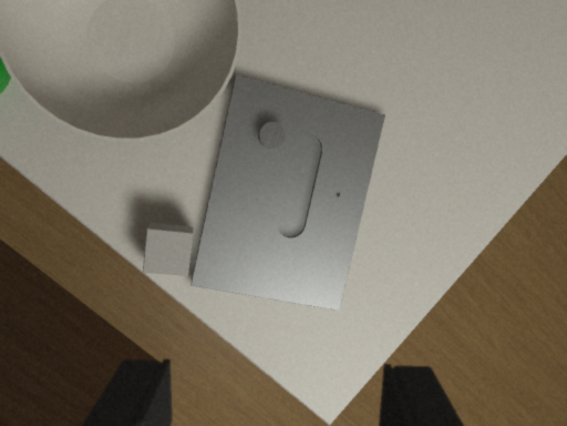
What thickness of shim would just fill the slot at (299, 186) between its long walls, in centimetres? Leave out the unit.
3
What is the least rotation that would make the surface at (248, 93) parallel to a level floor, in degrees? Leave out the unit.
0
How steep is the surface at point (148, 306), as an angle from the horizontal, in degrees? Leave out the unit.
0
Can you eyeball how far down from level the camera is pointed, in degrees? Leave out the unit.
77
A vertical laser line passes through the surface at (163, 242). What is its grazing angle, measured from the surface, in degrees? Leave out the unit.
90
